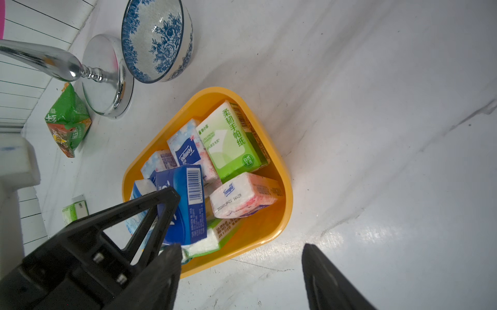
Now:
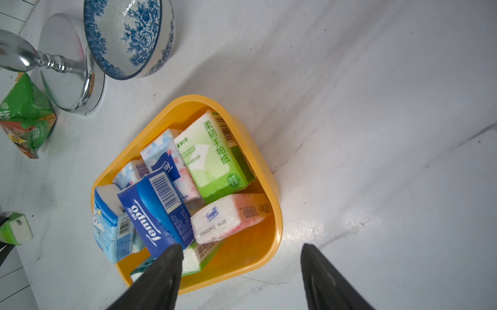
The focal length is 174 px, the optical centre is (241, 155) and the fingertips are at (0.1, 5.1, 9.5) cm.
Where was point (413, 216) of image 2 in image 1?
[410, 199]
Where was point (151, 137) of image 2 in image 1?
[176, 127]
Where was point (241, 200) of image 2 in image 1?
[255, 179]
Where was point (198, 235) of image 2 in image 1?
[216, 210]
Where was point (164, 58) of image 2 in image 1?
[184, 64]
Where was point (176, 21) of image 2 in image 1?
[195, 34]
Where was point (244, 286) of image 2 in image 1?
[252, 273]
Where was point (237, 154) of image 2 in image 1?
[251, 139]
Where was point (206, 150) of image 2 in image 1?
[224, 135]
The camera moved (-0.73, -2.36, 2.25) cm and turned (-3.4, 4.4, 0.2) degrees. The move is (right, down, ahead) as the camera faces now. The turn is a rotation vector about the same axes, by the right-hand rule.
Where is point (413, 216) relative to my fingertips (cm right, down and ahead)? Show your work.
Match in image 1: (410, 199)
Lens distortion: small
Corrected for the turn = (410, 199) rotated by (3.4, -4.4, -0.2) degrees = (384, 185)
Shift in y = 185 - 216 = -31 px
Pixels from centre = 185 - 155 = 30 px
Depth = (focal length · move down - pixels from centre · move ahead) / shift = (174 · (-2.36) - 30 · 2.25) / (-31) = (-410.64 - 67.5) / (-31) = -478.14 / (-31) = 15.4 cm
Right of the camera ≈ 15.2 cm
Down from the camera ≈ 5.1 cm
From the fingertips = (right, down, depth) - fingertips = (15.2, 5.1, 15.4) - (0.1, 5.1, 9.5) = (15.1, 0.0, 5.9) cm
Between the fingers? no
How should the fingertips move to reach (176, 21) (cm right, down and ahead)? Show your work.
Match in image 1: (195, 34)
Lens distortion: small
Corrected for the turn = (195, 34) rotated by (3.4, -4.4, -0.2) degrees = (177, 15)
Shift in y = 15 - 21 = -6 px, too small to triangulate
Depth by eye ≈ 22.3 cm
Right of the camera ≈ -8.3 cm
Down from the camera ≈ -16.0 cm
From the fingertips = (right, down, depth) - fingertips = (-8.3, -16.0, 22.3) - (0.1, 5.1, 9.5) = (-8.4, -21.1, 12.8) cm
Between the fingers? no
